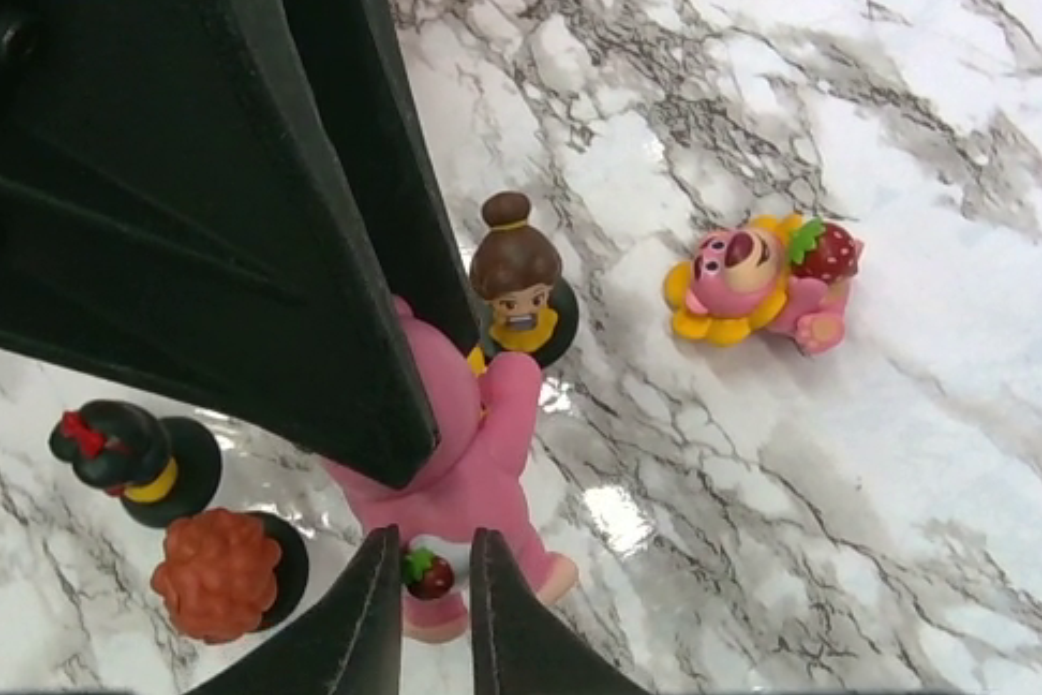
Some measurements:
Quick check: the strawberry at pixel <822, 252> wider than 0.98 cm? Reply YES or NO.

YES

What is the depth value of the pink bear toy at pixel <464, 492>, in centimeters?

approximately 14.9 cm

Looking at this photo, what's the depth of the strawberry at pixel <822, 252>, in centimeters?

approximately 27.4 cm

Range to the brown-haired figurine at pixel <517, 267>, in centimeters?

approximately 28.1 cm

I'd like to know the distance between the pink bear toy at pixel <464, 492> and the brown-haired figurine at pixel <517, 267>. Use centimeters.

approximately 14.9 cm

